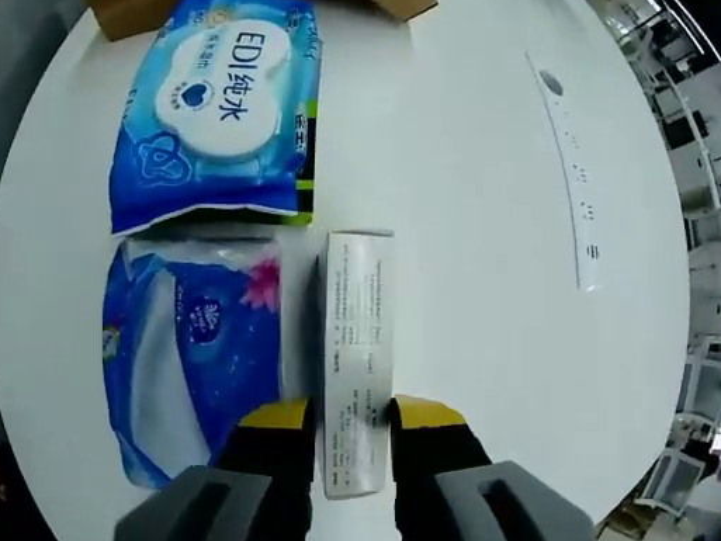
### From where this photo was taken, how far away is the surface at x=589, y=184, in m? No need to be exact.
0.25 metres

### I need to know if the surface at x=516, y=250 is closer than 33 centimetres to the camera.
Yes

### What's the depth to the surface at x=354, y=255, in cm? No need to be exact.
12 centimetres

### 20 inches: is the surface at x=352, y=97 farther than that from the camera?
No

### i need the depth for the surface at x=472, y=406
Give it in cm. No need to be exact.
19 centimetres

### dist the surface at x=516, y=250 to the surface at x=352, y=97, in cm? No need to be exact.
17 centimetres

